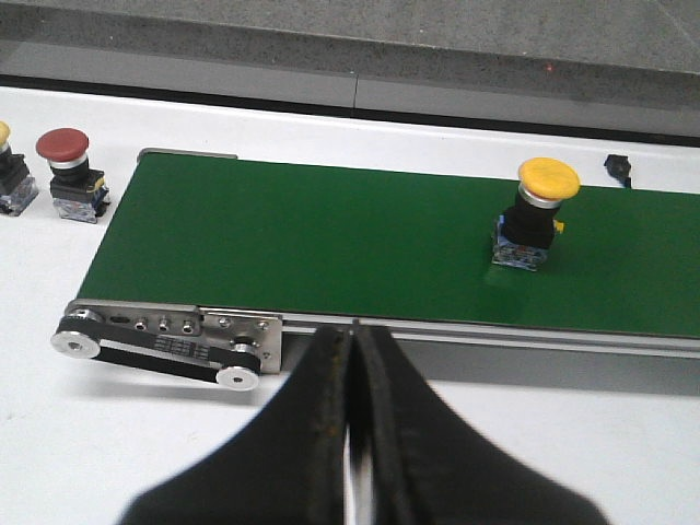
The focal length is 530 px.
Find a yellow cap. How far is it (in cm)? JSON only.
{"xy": [550, 179], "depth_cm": 33.7}
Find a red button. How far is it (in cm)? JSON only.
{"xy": [63, 144], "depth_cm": 41.8}
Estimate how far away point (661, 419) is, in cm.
39.0
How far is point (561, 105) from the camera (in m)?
0.60
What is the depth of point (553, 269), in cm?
38.2
